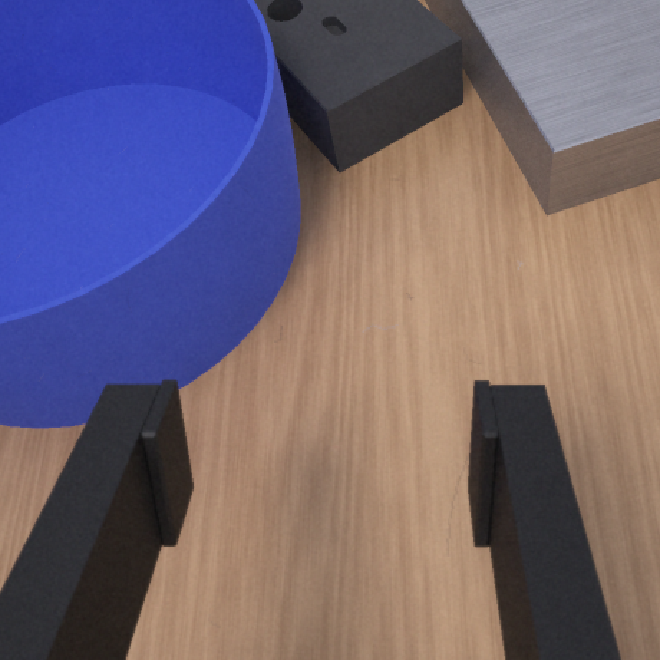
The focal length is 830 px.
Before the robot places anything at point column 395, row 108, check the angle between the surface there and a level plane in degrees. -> around 90 deg
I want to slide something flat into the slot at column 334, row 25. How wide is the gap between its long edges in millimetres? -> around 5 millimeters
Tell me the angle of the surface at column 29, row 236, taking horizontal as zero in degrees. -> around 0 deg
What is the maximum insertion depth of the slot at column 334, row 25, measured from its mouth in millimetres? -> around 4 millimeters
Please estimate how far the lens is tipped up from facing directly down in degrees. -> around 32 deg
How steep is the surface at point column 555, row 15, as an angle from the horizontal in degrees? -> around 0 deg
